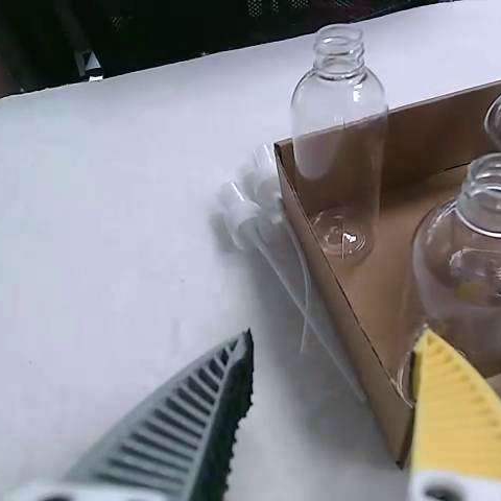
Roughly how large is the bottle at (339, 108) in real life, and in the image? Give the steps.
Actual span ≈ 10.2 cm
Opposite edges: (339, 24), (339, 257)
Span in the image = 257 - 24 = 233 px
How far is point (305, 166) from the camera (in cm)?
20.3
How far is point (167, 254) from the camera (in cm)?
23.8
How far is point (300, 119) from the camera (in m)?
0.191
